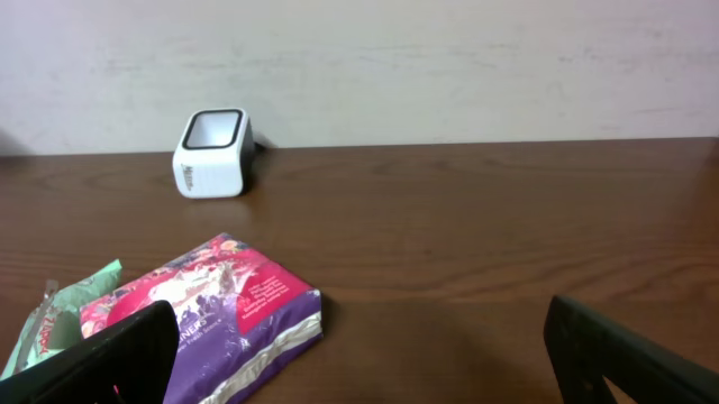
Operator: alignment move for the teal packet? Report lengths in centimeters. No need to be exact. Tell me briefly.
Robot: Needs 21 cm left and 11 cm down to point at the teal packet.
